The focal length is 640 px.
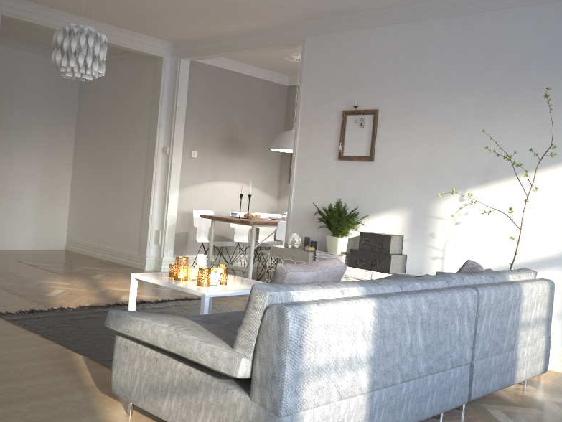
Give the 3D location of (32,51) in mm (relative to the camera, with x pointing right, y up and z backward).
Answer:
(-3355, 2157, -8467)

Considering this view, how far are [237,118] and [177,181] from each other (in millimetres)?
1416

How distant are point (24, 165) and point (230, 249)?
3036 millimetres

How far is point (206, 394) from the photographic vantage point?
8.20 ft

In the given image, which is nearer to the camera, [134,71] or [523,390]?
[523,390]

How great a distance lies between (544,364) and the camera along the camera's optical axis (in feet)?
13.3

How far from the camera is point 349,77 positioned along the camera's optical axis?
19.6 ft

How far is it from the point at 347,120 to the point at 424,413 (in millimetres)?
3465

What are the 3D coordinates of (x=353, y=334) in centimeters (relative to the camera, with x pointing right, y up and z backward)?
(28, -49, -252)

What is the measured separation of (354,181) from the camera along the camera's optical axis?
19.3 ft

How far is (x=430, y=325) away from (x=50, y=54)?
738 centimetres

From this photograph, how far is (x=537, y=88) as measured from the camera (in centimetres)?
479

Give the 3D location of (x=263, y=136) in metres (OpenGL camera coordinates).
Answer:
(-0.25, 1.07, -9.09)

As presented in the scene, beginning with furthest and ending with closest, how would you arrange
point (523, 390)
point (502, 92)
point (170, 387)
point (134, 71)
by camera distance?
point (134, 71) → point (502, 92) → point (523, 390) → point (170, 387)

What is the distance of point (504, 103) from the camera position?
16.2ft

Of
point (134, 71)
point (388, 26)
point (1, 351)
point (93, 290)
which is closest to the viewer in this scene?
point (1, 351)

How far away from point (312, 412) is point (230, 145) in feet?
21.4

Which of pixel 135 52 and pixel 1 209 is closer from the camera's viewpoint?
pixel 135 52

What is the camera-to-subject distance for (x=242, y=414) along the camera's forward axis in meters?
2.36

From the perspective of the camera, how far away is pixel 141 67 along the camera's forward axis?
8.01m

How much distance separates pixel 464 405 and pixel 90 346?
2285 millimetres

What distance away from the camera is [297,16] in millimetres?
6062
